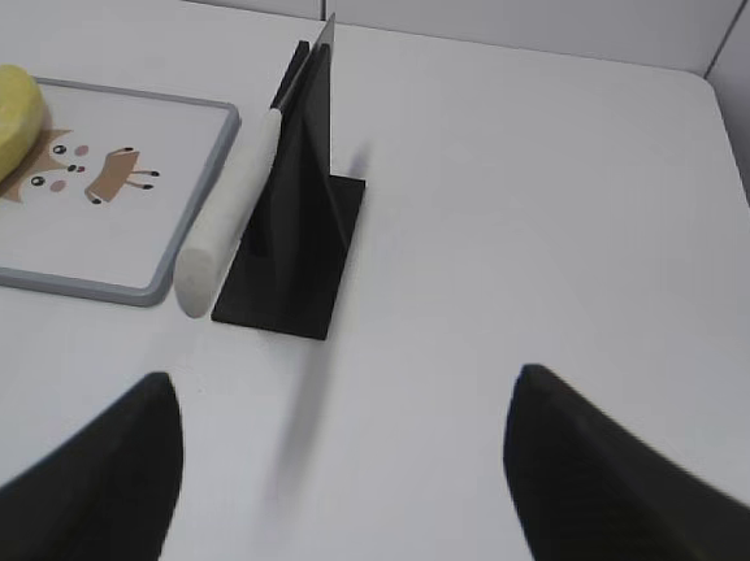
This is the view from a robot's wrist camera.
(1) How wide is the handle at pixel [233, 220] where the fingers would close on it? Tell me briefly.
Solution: Close to 2.1 centimeters.
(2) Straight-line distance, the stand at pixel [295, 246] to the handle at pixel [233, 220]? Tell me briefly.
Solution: Estimated: 13.9 centimeters.
